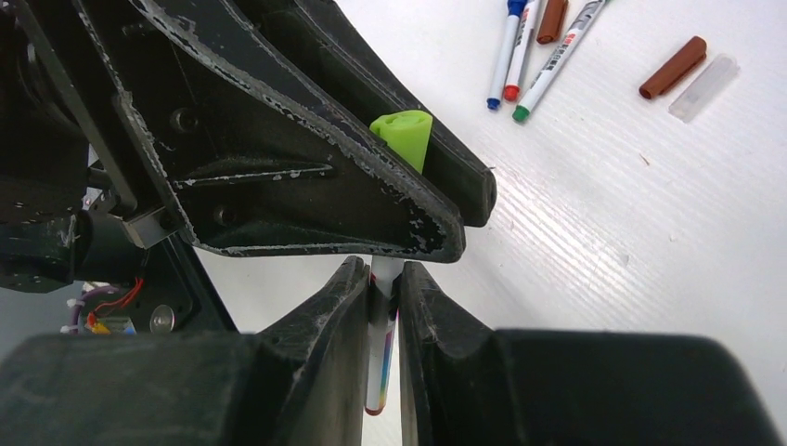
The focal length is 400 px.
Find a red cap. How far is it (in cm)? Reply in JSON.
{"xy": [512, 90], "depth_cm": 27.9}
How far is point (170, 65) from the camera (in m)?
0.103
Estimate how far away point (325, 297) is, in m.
0.104
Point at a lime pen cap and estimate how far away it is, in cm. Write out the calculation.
Position in the image: (403, 127)
Edges: (393, 150), (426, 112)
Size in pixels = sqrt((426 - 393)^2 + (150 - 112)^2) = 50 px
Real size: about 1.2 cm
Distance = focal length * real size / size in pixels = 400 * 1.2 / 50 = 9.6 cm
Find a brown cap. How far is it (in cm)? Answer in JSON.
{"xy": [687, 59], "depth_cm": 23.7}
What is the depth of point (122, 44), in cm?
9.5
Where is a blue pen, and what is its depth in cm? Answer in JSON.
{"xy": [509, 28], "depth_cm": 28.8}
